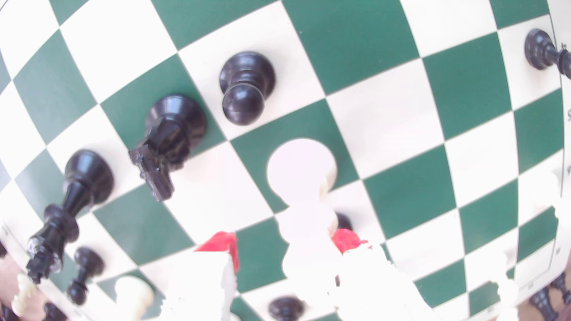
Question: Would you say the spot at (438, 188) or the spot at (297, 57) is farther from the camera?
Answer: the spot at (438, 188)

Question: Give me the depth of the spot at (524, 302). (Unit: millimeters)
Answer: 218 mm

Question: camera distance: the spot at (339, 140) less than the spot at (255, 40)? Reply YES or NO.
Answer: NO

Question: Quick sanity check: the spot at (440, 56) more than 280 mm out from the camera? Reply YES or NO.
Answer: NO

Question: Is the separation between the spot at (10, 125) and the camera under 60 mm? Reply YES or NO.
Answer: NO

